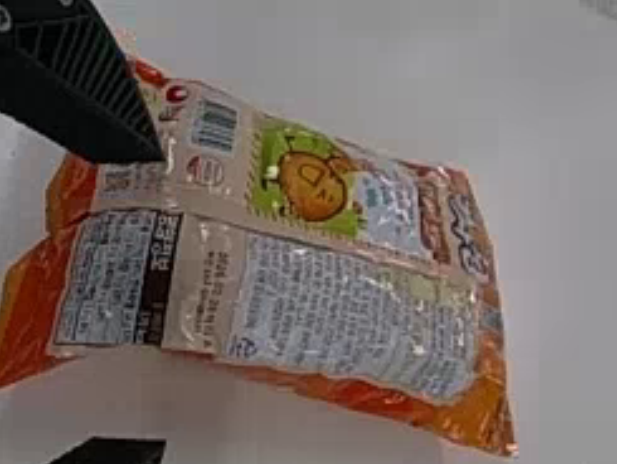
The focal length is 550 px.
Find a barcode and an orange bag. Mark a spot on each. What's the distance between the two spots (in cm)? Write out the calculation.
Barcode: at (215, 122), depth ≈ 23.6 cm
Orange bag: at (278, 255), depth ≈ 22.1 cm
Difference in the image plane ≈ 6.6 cm
Depth difference = 23.6 - 22.1 = 1.5 cm
Straight-line distance = √(difference in the image plane² + depth difference²) = √(6.6² + 1.5²) = 6.8 cm
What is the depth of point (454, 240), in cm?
27.9
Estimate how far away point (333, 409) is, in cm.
27.2
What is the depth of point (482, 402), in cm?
26.6
